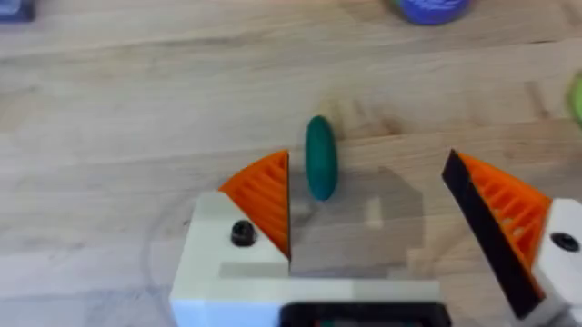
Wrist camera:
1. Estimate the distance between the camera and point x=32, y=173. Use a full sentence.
The depth of point x=32, y=173 is 39 centimeters.
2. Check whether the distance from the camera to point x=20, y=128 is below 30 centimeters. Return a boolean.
False
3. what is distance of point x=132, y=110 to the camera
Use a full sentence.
Measured from the camera, point x=132, y=110 is 40 centimeters away.
